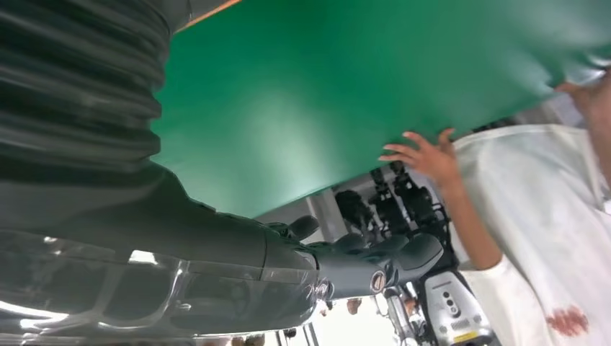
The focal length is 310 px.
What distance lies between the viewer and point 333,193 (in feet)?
9.560

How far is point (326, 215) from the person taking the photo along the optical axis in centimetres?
288.2

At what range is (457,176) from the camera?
0.768 m

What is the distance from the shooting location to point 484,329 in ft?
5.288

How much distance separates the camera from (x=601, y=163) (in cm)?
74.3
